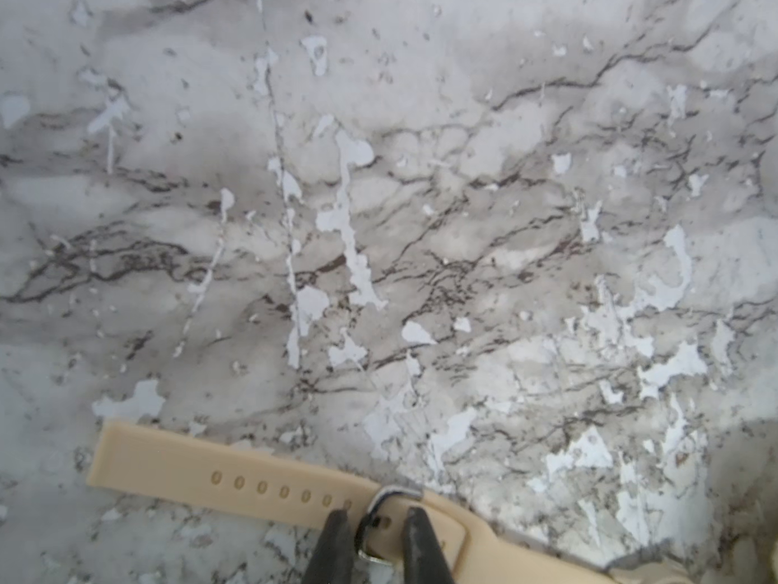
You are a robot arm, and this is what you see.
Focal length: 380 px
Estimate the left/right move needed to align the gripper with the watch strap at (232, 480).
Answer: 3.3 cm to the left
